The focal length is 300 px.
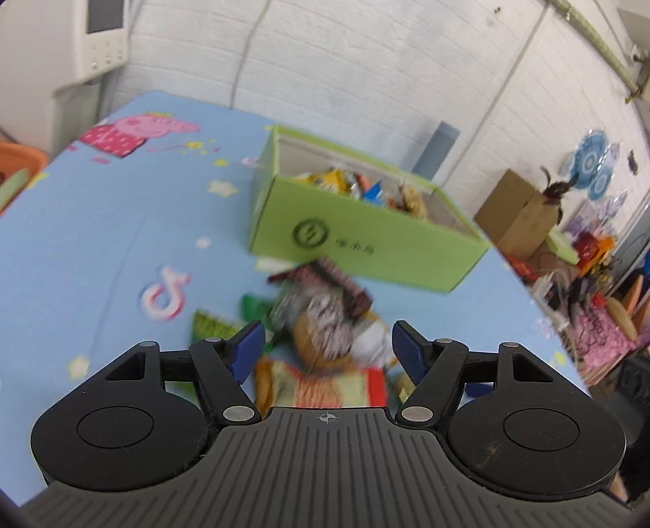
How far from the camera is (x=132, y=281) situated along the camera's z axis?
21.0 cm

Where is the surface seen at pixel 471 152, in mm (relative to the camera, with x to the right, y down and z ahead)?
(440, -320, 843)

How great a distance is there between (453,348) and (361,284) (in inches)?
9.58

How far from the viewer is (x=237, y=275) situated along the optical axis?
0.885 ft

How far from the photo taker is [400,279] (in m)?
0.364

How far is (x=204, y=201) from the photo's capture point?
1.081ft

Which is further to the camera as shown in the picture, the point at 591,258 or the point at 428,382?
the point at 591,258

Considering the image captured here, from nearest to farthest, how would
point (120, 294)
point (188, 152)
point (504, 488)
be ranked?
1. point (504, 488)
2. point (120, 294)
3. point (188, 152)

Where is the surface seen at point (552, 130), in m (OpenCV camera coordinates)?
(0.809, -0.456, 0.822)

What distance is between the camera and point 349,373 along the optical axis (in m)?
0.203

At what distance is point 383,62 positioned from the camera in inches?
24.68

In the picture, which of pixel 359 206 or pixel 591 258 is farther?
pixel 591 258

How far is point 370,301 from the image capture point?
0.283m

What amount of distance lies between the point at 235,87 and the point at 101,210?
1.636 feet

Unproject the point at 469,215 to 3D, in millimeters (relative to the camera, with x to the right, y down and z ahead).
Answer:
(502, -143, 1019)

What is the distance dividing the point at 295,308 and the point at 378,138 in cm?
67.4

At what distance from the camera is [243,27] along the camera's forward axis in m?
0.510

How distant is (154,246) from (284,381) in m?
0.174

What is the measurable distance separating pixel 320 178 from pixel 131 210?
21.4cm

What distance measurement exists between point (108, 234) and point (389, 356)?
11.03 inches

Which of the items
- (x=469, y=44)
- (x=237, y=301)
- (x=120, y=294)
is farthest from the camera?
(x=469, y=44)

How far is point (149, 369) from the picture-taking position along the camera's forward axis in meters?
0.072

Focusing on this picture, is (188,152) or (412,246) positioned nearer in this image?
(412,246)
